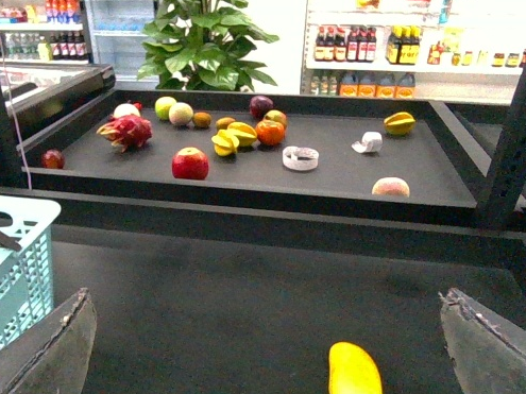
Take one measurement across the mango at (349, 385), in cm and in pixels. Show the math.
Physical size ≈ 6.5 cm
Edge pixels: (327, 385), (382, 385)
Apparent size = 382 - 327 = 55 px
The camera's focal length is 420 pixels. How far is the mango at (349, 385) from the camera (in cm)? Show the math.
Distance = focal length × physical size / apparent size = 420 × 6.5 / 55 = 49.6 cm
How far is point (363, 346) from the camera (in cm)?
62.1
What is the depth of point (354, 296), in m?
0.712
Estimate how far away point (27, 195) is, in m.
0.909
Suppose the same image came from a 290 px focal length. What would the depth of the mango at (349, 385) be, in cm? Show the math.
Distance = focal length × physical size / apparent size = 290 × 6.5 / 55 = 34.3 cm
